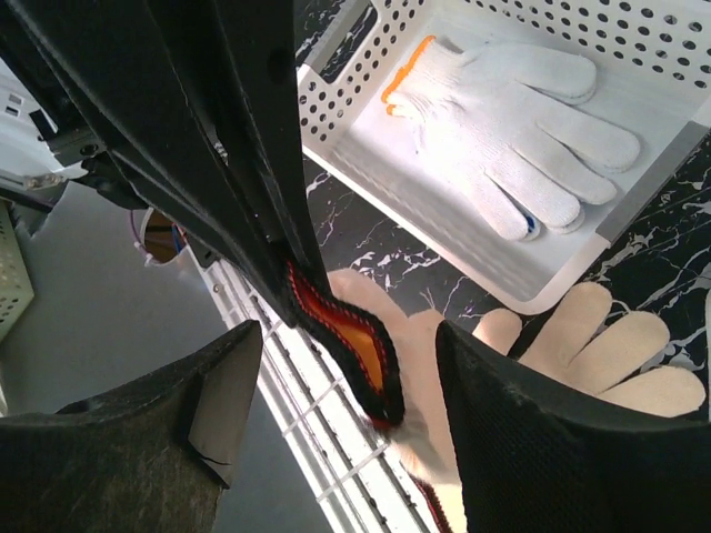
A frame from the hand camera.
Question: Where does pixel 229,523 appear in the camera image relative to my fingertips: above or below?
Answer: Below.

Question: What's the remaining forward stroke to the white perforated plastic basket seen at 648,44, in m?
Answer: Roughly 0.230 m.

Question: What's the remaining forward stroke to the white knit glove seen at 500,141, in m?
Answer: Roughly 0.229 m.

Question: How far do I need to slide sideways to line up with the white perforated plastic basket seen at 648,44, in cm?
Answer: Right 20.3 cm.

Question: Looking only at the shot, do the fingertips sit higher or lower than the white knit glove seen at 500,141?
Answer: Lower.

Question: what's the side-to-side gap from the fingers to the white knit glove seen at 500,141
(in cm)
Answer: Right 11.9 cm.

